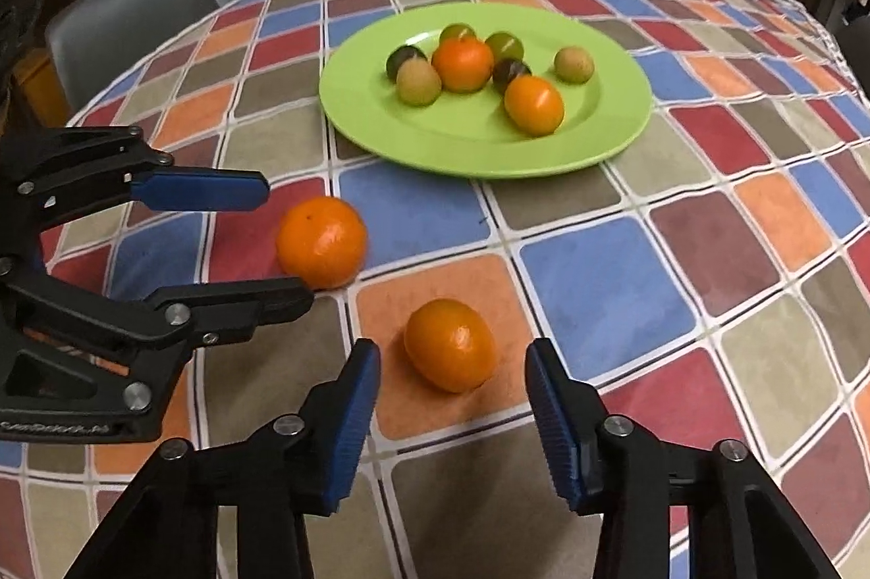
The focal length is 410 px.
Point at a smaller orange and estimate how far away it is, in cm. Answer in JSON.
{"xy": [451, 345], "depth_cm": 13.2}
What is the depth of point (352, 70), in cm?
25.7
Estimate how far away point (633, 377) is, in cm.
14.7
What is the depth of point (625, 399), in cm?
14.2
